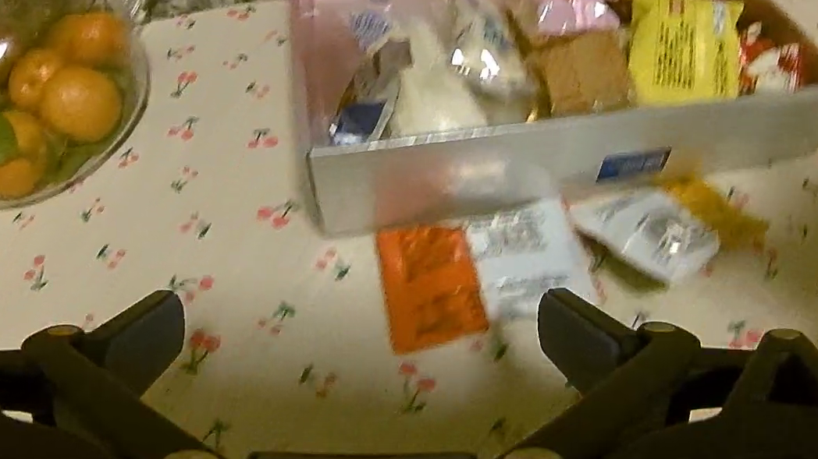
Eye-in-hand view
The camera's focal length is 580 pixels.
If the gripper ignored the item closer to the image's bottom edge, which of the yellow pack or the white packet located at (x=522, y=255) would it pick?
the yellow pack
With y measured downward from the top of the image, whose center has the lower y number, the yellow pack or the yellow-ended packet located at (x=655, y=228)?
the yellow pack
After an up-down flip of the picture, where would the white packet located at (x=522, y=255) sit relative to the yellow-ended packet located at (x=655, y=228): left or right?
left
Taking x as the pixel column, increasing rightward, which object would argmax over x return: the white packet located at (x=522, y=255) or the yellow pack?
the yellow pack
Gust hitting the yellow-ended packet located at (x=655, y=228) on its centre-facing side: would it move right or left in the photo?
right
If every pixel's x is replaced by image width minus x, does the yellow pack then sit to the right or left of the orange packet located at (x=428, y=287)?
left
